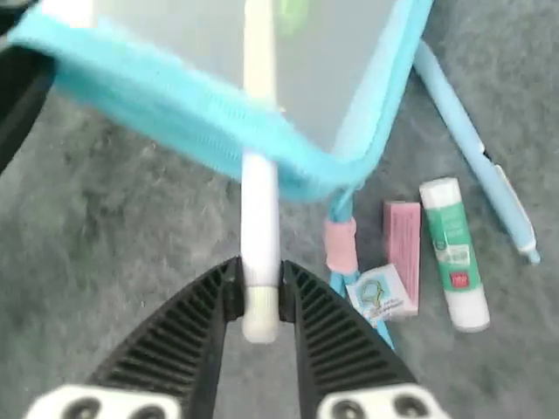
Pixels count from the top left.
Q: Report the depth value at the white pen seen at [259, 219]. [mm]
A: About 133 millimetres.
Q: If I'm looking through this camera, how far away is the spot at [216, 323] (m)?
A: It's roughly 0.102 metres from the lens.
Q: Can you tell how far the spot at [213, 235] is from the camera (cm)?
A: Roughly 21.6 centimetres.
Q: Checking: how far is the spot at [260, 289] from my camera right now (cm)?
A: Its depth is about 12.8 centimetres.
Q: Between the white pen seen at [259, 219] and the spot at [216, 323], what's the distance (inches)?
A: About 1.6 inches, straight-line.
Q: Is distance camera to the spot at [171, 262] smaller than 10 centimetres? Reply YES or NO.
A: NO
